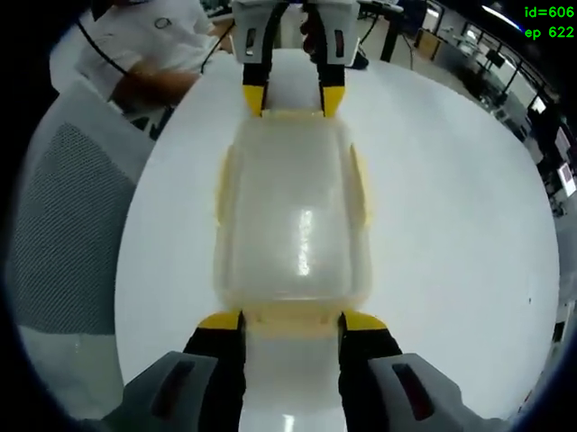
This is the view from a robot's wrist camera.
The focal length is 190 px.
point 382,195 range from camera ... 15.1 centimeters
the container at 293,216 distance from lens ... 13.6 centimeters
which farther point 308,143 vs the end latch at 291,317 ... point 308,143
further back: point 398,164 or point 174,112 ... point 174,112
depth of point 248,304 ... 11.5 centimeters
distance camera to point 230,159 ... 16.0 centimeters
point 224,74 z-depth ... 23.0 centimeters
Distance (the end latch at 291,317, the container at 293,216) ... 7.0 centimeters
